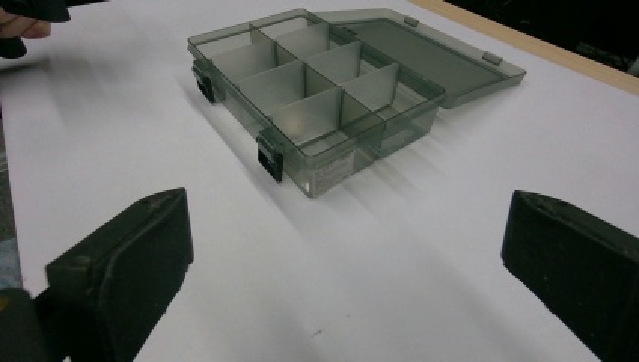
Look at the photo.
1. Would the box at pixel (x=317, y=98) be more than 200 mm from the camera in this shot?
Yes.
2. How far does the camera sit from the spot at (x=312, y=174) (mm)?
207
3. Which one is less deep in the scene, the spot at (x=35, y=23) or the spot at (x=250, y=282)?
spot at (x=250, y=282)
4. Which has the lower depth value, the spot at (x=353, y=263) or the spot at (x=241, y=177)?
spot at (x=353, y=263)
